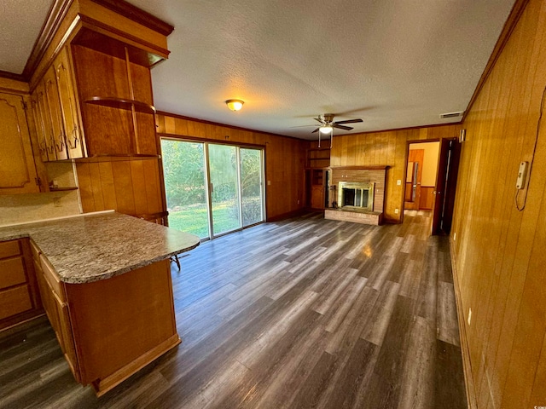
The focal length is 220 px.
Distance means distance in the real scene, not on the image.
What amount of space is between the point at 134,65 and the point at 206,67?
0.69 m

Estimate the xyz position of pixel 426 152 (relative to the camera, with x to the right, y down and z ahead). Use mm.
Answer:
(5088, -1705, 7215)

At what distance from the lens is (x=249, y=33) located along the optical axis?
1599 mm

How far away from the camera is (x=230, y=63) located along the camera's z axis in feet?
6.63

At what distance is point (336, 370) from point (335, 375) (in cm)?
4

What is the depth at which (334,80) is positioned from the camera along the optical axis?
2416 millimetres

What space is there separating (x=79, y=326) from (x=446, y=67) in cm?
363

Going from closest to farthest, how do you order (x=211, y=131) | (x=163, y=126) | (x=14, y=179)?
1. (x=14, y=179)
2. (x=163, y=126)
3. (x=211, y=131)

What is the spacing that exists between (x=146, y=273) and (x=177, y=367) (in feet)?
2.47

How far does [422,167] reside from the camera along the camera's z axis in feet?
23.8

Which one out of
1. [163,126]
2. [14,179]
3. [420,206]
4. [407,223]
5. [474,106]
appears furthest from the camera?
[420,206]

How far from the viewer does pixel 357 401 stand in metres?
1.39

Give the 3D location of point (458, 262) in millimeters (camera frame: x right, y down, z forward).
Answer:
(2378, 738, 2799)

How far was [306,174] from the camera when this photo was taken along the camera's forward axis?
302 inches

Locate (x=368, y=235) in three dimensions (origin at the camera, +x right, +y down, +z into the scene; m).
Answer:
(2.08, 0.68, 4.74)

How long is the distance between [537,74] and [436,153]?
7.54 meters

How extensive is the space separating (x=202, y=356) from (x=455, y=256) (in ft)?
11.4

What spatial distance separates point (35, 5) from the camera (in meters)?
1.29

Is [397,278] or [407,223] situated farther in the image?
[407,223]

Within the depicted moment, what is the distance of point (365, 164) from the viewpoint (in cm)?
591

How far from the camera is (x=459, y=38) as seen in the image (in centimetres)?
165

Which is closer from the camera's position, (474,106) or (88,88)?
(88,88)

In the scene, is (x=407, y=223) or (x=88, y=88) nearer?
(x=88, y=88)
